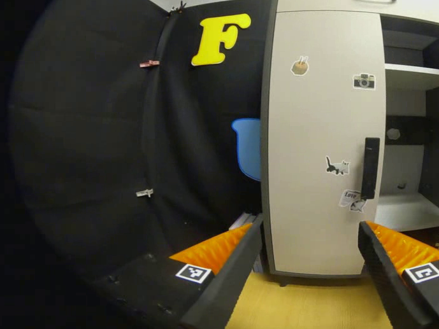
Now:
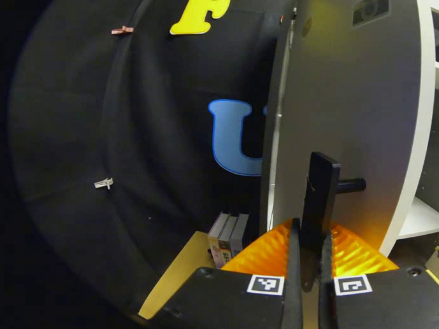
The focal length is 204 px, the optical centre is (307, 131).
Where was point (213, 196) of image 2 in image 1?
[239, 200]
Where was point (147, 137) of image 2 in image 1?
[181, 152]
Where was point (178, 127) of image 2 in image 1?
[208, 143]
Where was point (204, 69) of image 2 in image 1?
[225, 94]
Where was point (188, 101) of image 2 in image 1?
[215, 121]
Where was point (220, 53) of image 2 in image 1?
[237, 79]
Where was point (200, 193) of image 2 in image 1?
[228, 198]
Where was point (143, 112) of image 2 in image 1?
[177, 132]
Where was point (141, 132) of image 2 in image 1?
[176, 148]
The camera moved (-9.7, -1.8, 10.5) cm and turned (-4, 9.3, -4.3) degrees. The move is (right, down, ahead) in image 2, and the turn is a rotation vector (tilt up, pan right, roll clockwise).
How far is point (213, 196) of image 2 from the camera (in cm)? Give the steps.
In image 1: (239, 200)
Lens distortion: too large to triangulate
Depth ≈ 67.7 cm
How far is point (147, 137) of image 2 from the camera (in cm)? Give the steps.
In image 1: (181, 152)
Lens distortion: too large to triangulate
Depth ≈ 59.8 cm
